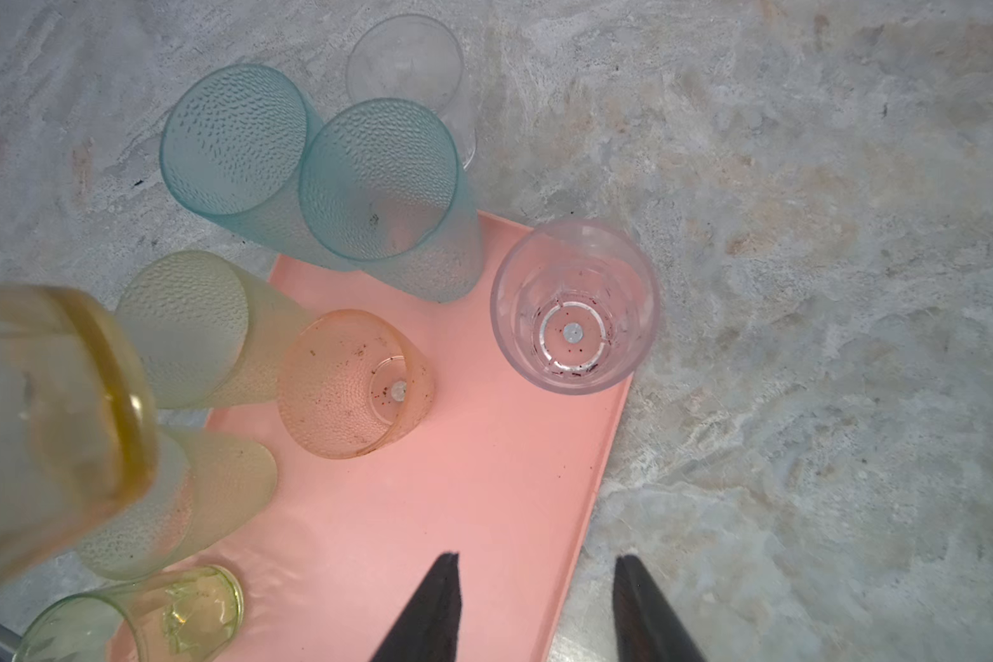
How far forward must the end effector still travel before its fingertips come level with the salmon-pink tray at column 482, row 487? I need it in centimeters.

15.3 cm

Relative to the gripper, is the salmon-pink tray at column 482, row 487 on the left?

yes

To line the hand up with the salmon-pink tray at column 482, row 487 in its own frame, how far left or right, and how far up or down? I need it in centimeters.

left 3.4 cm; down 12.8 cm

